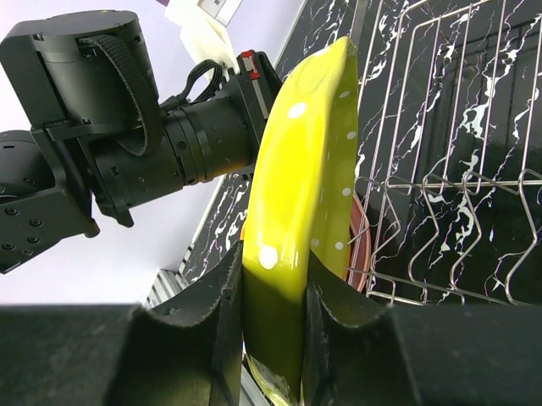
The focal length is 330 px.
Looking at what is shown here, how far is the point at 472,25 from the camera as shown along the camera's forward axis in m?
0.350

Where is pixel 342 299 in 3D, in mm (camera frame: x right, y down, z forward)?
(17, 23, 83)

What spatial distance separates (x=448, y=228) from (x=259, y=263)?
0.869 ft

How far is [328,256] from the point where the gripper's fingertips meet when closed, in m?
0.045

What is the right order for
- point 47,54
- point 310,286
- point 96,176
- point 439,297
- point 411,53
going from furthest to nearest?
point 411,53, point 439,297, point 96,176, point 47,54, point 310,286

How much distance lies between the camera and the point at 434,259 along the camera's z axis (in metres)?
0.310

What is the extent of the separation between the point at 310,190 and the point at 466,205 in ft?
0.858

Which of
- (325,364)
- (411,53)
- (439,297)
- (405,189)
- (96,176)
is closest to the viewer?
(325,364)

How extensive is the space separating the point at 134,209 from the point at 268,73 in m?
0.513

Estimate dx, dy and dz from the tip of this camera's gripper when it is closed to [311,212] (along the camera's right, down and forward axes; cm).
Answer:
(1.3, -1.7, -4.8)

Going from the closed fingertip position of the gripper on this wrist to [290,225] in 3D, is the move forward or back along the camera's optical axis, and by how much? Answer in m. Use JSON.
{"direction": "back", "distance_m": 0.049}

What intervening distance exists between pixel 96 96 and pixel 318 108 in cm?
13.5

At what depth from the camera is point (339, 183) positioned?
0.184m

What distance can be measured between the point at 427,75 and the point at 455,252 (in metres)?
0.205

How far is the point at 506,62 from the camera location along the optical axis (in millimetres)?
313

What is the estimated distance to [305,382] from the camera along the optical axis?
0.103 metres

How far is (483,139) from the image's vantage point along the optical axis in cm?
30.8

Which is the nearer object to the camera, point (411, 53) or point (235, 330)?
point (235, 330)

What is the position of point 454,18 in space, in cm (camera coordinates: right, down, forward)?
(20.3, -21.3, 36.9)

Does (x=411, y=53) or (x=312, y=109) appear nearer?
(x=312, y=109)

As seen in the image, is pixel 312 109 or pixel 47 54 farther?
pixel 47 54

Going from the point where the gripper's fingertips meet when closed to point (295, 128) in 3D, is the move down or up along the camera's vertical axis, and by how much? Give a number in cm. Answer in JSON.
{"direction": "up", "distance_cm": 4.5}

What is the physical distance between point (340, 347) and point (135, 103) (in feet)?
0.593

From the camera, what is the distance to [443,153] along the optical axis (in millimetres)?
333

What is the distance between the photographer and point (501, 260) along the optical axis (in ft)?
0.885

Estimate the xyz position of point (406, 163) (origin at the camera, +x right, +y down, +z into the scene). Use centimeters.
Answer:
(14.4, -4.7, 36.1)

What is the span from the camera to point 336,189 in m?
0.183
